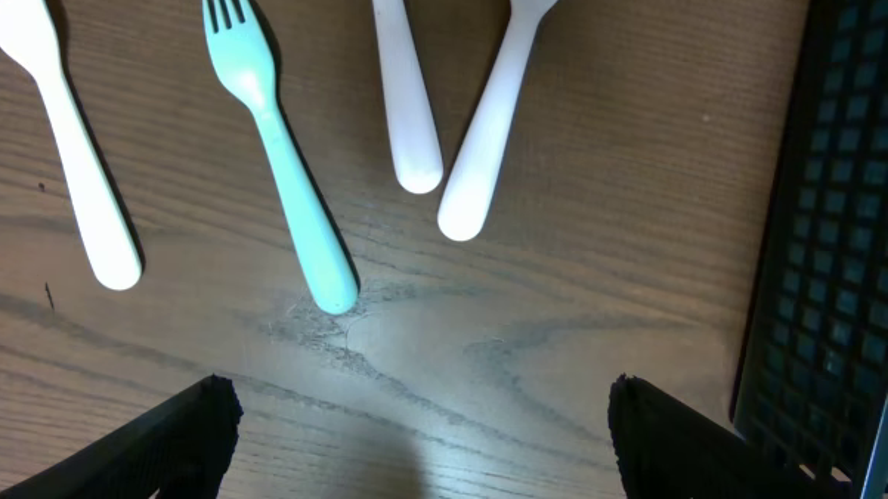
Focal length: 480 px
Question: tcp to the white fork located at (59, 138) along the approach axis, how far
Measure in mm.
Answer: 146

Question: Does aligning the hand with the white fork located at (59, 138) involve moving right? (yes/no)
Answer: No

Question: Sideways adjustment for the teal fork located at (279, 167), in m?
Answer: 0.063 left

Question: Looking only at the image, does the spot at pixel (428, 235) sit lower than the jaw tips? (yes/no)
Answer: No

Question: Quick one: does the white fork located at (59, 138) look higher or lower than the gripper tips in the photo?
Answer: Higher

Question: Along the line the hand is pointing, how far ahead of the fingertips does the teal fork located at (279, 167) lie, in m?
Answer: 0.141

